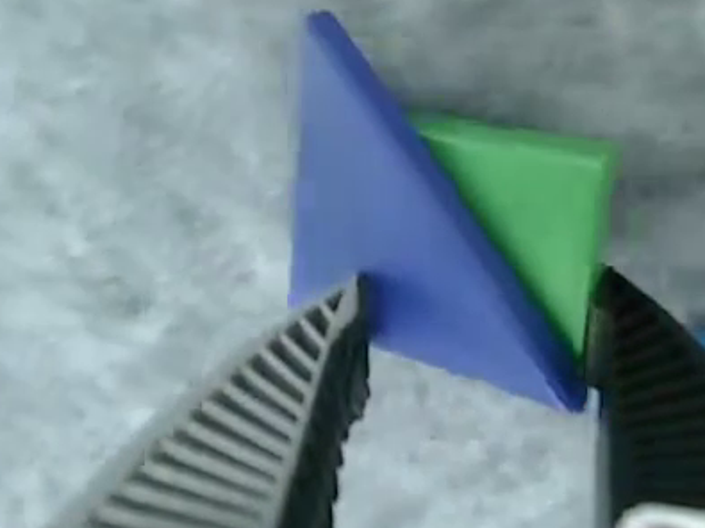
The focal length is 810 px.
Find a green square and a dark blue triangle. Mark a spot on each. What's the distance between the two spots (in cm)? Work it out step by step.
Green square: at (536, 189), depth ~ 12.0 cm
Dark blue triangle: at (381, 214), depth ~ 12.7 cm
Difference in the image plane ~ 2.4 cm
Depth difference = 12.7 - 12.0 = 0.7 cm
Total distance = sqrt(difference in the image plane**2 + depth difference**2) = sqrt(2.4**2 + 0.7**2) = 2.5 cm
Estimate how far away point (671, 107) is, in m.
0.135
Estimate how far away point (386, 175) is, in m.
0.124
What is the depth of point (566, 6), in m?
0.132
